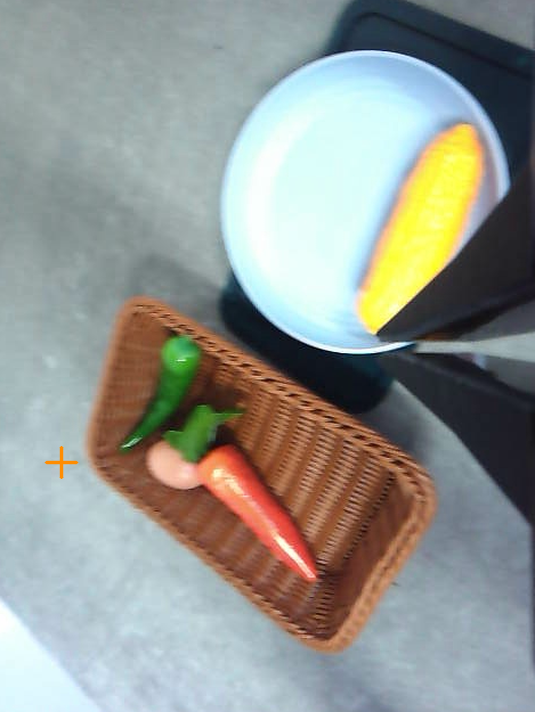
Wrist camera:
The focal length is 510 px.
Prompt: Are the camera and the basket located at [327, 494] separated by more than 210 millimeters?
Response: yes

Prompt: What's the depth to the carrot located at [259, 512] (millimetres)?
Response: 438 millimeters

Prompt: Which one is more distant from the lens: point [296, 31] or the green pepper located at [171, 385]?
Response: the green pepper located at [171, 385]

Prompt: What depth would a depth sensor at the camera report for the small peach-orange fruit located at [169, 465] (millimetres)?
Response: 460 millimeters

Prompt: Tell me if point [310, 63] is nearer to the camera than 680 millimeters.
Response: yes

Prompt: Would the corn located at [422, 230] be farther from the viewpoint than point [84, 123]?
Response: no

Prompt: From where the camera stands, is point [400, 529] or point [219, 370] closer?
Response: point [400, 529]

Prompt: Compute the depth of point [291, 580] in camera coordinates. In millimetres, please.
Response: 449 millimeters

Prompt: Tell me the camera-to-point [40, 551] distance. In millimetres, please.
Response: 703 millimeters

